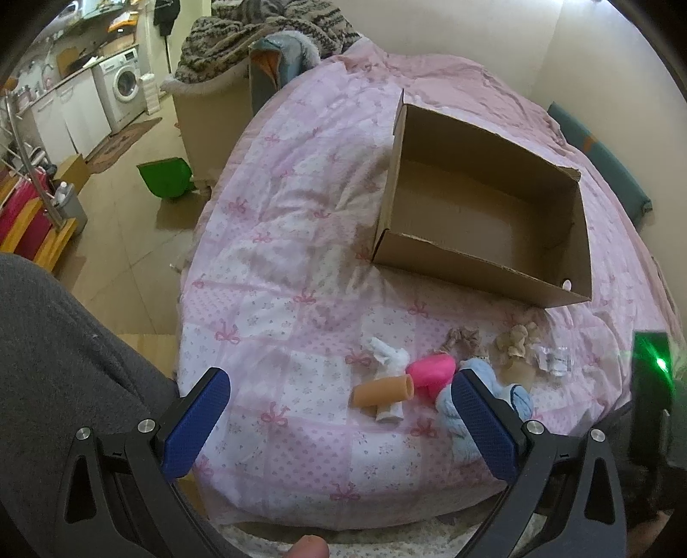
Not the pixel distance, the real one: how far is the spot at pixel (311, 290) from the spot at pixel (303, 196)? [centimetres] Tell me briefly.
Roughly 14.9 centimeters in a straight line.
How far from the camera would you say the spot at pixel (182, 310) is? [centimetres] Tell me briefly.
Estimated at 24.0 centimeters.
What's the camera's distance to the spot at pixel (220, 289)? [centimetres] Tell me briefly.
Looks like 26.6 centimeters.
